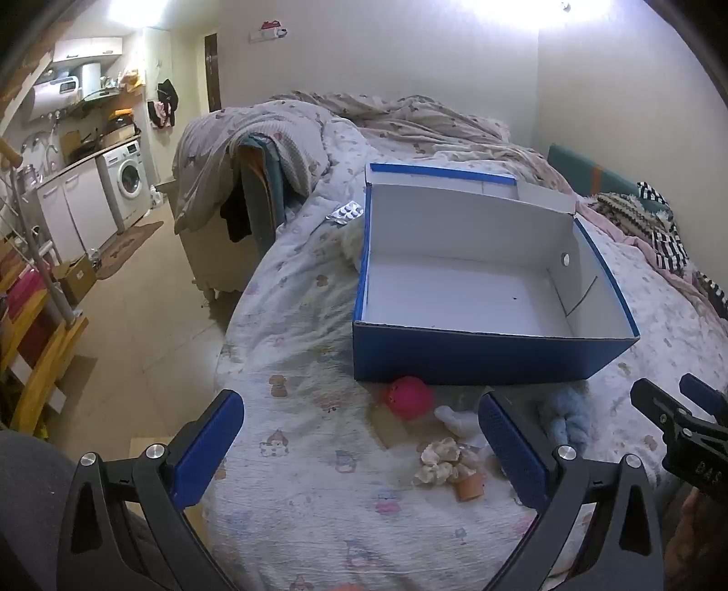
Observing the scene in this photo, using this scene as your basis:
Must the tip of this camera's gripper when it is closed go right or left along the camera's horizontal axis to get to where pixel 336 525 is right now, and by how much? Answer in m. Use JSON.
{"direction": "left", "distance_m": 0.021}

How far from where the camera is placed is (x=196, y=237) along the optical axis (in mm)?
870

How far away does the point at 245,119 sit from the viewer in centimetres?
63.4

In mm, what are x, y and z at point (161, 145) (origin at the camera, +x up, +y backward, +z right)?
(1809, -2093, -2193)

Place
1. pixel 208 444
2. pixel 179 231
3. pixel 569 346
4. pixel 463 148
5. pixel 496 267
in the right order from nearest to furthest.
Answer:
pixel 208 444 → pixel 569 346 → pixel 496 267 → pixel 179 231 → pixel 463 148

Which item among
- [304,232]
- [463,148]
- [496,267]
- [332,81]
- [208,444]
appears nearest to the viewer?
[208,444]

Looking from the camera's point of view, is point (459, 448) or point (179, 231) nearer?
point (459, 448)

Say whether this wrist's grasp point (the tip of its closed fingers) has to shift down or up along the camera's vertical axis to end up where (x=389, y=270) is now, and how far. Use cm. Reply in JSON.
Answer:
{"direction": "up", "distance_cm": 9.5}

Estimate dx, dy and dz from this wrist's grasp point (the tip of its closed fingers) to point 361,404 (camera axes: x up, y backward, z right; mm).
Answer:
(-65, -155, 0)

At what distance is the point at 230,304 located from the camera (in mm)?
1114

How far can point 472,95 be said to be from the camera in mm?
1298

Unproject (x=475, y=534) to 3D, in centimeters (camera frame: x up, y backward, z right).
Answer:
(-20.1, -17.5, 10.2)

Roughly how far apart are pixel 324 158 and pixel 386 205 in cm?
52.3

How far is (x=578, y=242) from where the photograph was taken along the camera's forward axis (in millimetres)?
327

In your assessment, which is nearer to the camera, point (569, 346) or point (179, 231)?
point (569, 346)

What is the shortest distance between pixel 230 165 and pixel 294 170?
0.158m

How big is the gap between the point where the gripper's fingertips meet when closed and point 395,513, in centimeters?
16.0

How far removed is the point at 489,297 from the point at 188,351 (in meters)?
1.039

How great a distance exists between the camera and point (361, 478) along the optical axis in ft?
0.737

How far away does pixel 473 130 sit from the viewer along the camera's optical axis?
120.4 centimetres

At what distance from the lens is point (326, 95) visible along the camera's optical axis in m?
1.261

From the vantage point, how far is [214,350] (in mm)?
944

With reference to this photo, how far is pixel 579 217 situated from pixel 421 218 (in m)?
0.891

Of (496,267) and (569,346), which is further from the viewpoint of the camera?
(496,267)

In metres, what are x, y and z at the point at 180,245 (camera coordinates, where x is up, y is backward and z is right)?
(0.426, -1.540, -1.187)

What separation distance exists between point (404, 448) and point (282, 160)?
611mm

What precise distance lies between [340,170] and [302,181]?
0.148 m
